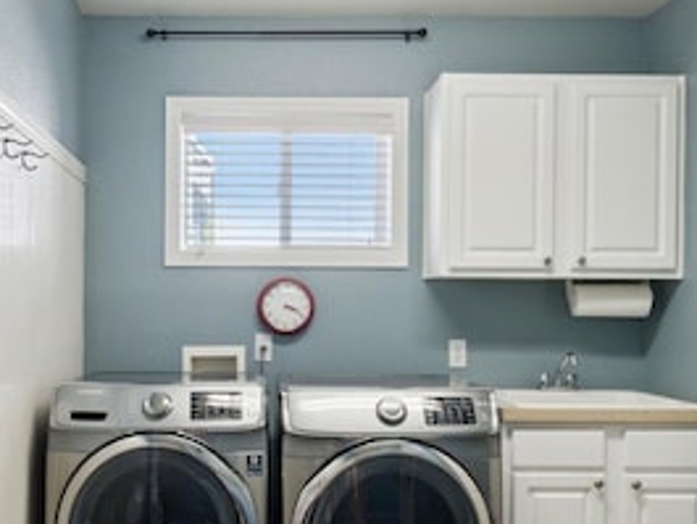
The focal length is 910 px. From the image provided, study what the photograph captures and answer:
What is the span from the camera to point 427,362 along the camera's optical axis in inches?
151

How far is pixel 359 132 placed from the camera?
3890 millimetres

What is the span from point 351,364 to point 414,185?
31.0 inches

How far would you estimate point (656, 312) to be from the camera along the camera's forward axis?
12.5 ft

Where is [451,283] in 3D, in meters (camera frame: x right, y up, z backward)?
(0.41, -0.09, -3.86)

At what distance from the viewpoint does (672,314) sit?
3.70 metres

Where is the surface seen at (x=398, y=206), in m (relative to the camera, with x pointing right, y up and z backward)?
(0.20, 0.22, -3.86)

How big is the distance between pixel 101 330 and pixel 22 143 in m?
1.28

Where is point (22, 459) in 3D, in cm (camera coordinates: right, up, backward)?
(-98, -59, -262)

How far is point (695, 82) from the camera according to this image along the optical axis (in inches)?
141

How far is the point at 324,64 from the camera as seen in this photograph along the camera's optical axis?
3868 mm

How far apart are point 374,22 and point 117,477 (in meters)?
2.19

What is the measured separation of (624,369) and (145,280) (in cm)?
202

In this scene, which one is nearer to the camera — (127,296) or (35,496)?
(35,496)

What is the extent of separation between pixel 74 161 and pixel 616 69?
7.44 feet

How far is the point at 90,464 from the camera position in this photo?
2.69m

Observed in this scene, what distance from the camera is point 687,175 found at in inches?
142

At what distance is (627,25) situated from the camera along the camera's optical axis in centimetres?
404

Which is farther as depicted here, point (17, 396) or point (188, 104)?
point (188, 104)

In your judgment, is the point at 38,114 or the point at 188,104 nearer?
the point at 38,114

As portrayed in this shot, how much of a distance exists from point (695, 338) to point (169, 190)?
2.11 m
